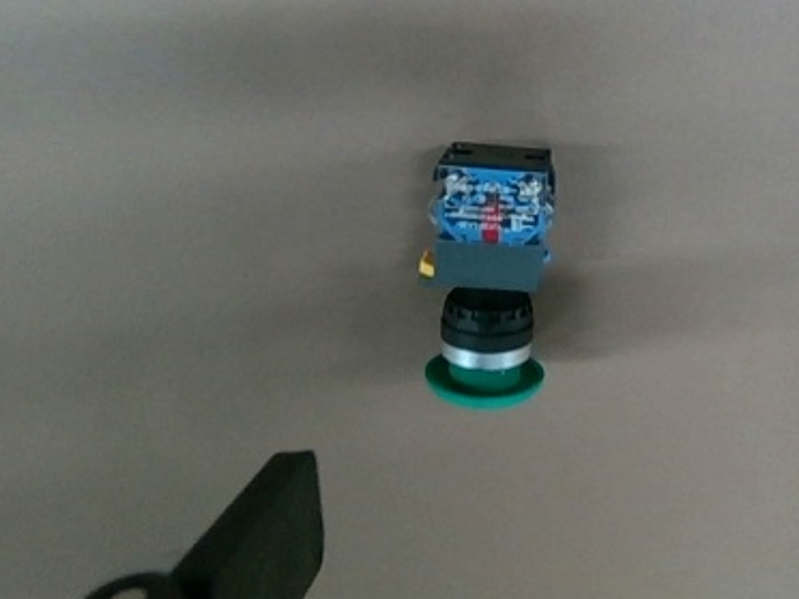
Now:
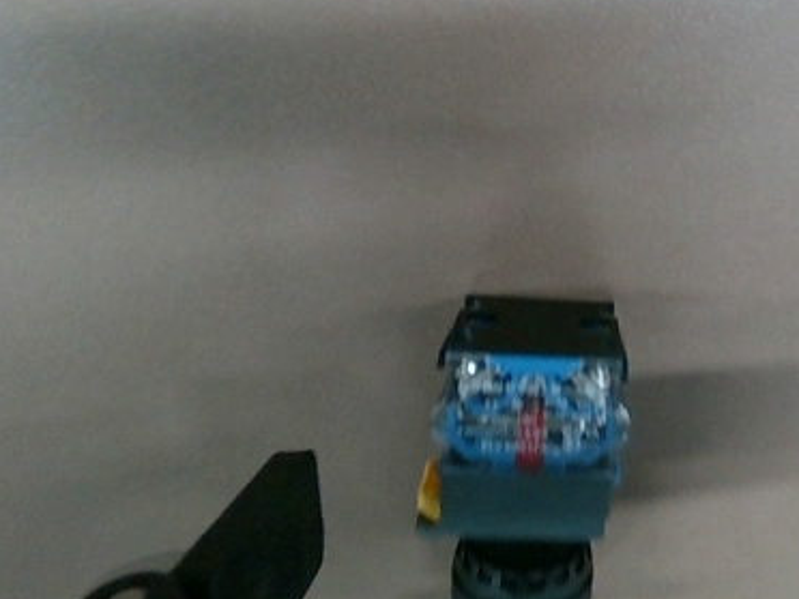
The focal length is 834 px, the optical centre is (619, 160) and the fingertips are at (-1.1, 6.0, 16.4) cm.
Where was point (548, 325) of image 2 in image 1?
[505, 156]
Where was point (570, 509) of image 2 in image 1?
[516, 270]
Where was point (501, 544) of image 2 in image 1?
[472, 290]
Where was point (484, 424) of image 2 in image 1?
[462, 211]
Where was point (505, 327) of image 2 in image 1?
[477, 156]
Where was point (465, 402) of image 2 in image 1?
[449, 197]
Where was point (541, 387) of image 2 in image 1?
[498, 188]
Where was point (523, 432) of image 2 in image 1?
[485, 217]
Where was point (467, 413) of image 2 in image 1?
[451, 204]
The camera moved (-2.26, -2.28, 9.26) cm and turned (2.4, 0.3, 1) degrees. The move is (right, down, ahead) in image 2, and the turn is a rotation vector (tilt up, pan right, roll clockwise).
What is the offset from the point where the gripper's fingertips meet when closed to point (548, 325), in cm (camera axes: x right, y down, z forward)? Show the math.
Match in image 1: (505, 156)
Lens distortion: small
Without the rotation = (505, 156) rotated by (-2.4, -0.3, -1) degrees = (501, 193)
Shift in y = 193 - 325 = -132 px
Pixels from centre = 193 - 160 = 33 px
Depth = (focal length * move down - pixels from centre * move ahead) / shift = (834 * (-2.28) - 33 * 9.26) / (-132) = (-1901.52 - 305.58) / (-132) = -2207.1 / (-132) = 16.7 cm
Right of the camera = (x - centre x) * depth / focal length = (548 - 619) * 16.7 / 834 = -1.4 cm
Down from the camera = (y - centre y) * depth / focal length = (325 - 160) * 16.7 / 834 = 3.3 cm
Offset = (right, down, depth) - fingertips = (-1.4, 3.3, 16.7) - (-1.1, 6.0, 16.4) = (-0.3, -2.7, 0.3) cm
Between the fingers? no
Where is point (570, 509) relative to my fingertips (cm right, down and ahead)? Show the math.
Match in image 1: (516, 270)
Lens distortion: small
Without the rotation = (516, 270) rotated by (-2.4, -0.3, -1) degrees = (513, 308)
Shift in y = 308 - 509 = -201 px
Pixels from centre = 308 - 160 = 148 px
Depth = (focal length * move down - pixels from centre * move ahead) / shift = (834 * (-2.28) - 148 * 9.26) / (-201) = (-1901.52 - 1370.48) / (-201) = -3272 / (-201) = 16.3 cm
Right of the camera = (x - centre x) * depth / focal length = (570 - 619) * 16.3 / 834 = -1.0 cm
Down from the camera = (y - centre y) * depth / focal length = (509 - 160) * 16.3 / 834 = 6.8 cm
Offset = (right, down, depth) - fingertips = (-1.0, 6.8, 16.3) - (-1.1, 6.0, 16.4) = (0.1, 0.8, -0.1) cm
Between the fingers? yes
